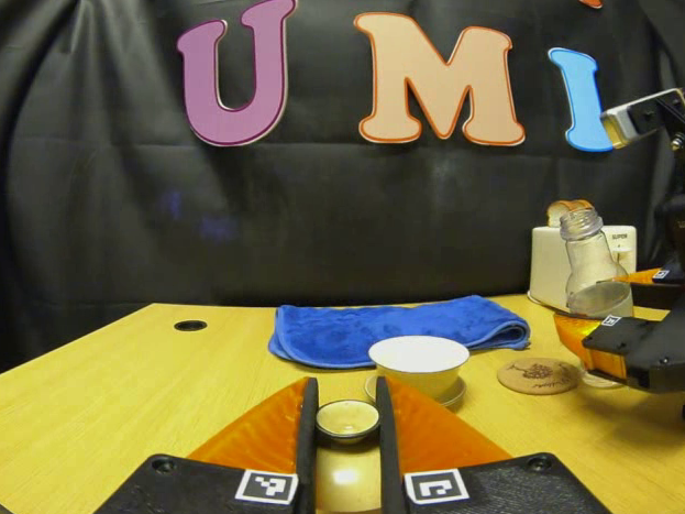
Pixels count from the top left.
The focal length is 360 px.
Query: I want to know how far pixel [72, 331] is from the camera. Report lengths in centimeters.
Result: 54.7 centimeters.
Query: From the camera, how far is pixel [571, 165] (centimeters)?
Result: 59.5 centimeters.
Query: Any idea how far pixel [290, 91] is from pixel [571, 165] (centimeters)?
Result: 57.3 centimeters.
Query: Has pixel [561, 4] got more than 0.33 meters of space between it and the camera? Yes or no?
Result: Yes.
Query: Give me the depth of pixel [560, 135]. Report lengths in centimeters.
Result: 58.4 centimeters.
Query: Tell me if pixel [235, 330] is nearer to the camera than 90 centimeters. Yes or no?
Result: Yes.
